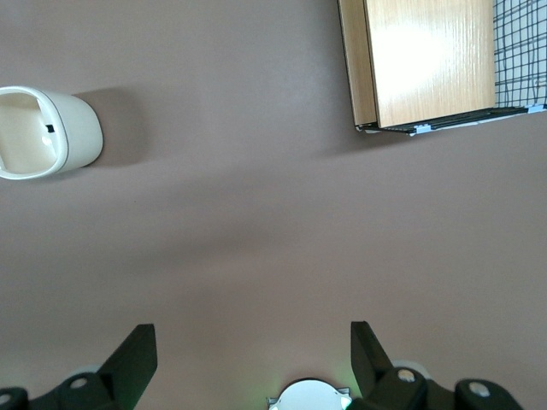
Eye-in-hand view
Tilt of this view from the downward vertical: 14°
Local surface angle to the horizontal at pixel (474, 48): 6°
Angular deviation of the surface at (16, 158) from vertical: 22°
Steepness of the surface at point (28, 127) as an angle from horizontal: 49°
